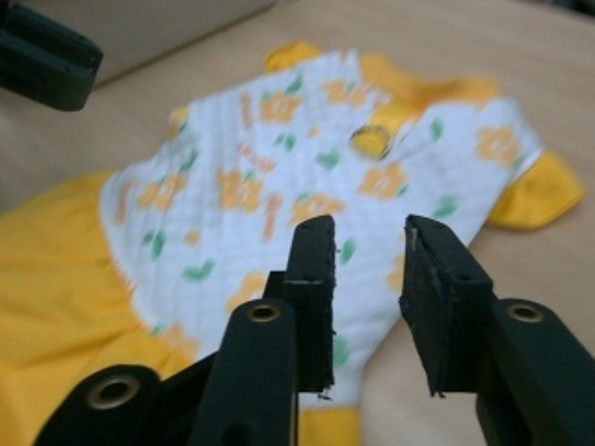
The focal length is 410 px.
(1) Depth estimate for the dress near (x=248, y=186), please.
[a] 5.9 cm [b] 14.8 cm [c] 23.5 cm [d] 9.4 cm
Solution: [c] 23.5 cm
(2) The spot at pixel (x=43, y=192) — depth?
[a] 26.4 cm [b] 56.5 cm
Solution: [a] 26.4 cm
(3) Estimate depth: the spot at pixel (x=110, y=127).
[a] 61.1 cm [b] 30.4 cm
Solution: [b] 30.4 cm
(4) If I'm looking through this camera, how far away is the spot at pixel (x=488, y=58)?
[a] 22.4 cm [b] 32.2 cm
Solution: [b] 32.2 cm
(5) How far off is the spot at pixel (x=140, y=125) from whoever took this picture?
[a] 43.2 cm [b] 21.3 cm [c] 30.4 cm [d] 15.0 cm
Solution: [c] 30.4 cm
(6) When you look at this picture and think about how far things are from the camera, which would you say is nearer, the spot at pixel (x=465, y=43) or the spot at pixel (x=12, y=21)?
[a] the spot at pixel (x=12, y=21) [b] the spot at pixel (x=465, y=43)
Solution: [a] the spot at pixel (x=12, y=21)
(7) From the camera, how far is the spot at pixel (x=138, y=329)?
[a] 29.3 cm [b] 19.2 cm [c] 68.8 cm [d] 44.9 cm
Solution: [b] 19.2 cm
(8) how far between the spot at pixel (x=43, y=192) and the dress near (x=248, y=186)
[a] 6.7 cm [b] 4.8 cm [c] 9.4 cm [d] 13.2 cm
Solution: [d] 13.2 cm
